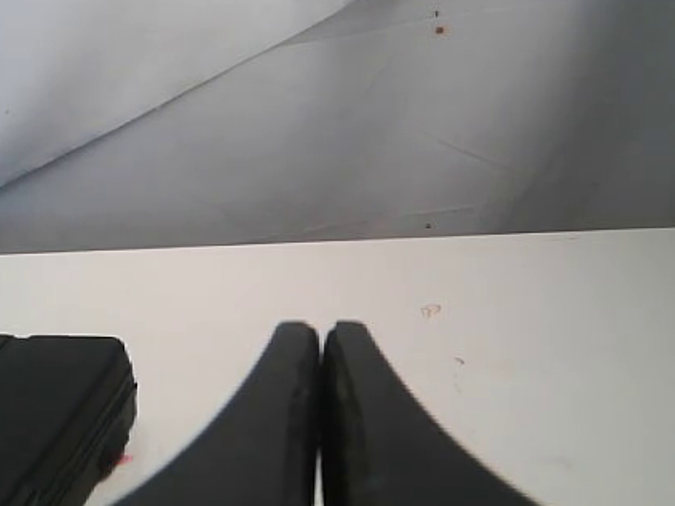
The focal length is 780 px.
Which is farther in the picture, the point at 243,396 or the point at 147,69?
the point at 147,69

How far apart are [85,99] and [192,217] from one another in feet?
0.63

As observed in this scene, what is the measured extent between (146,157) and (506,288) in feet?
1.66

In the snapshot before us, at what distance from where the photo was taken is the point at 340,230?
38.98 inches

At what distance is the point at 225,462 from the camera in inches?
3.05

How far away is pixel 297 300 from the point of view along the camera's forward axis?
62.7 cm

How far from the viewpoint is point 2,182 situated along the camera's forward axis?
95.1 centimetres

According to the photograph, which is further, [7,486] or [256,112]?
[256,112]

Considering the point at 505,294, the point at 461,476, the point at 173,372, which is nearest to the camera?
the point at 461,476

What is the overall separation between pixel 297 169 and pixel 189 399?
0.47m

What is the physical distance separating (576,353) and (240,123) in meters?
0.52

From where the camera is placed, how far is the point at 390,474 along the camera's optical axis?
0.249 ft

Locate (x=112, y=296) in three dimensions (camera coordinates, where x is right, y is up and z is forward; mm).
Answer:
(-188, -36, 657)

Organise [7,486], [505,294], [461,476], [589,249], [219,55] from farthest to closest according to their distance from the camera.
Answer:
[219,55] > [589,249] > [505,294] > [7,486] > [461,476]

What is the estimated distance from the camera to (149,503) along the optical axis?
6.9cm

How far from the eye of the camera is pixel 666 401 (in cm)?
50.0

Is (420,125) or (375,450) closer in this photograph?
(375,450)

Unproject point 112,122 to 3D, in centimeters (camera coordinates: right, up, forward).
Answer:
(-26.7, 15.5, 91.9)

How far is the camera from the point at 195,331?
59.9 centimetres

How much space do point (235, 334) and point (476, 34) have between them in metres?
0.48

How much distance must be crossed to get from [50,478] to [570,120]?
73.7cm

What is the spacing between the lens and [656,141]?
3.081 feet

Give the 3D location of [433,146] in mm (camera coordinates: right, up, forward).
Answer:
(115, 128, 940)
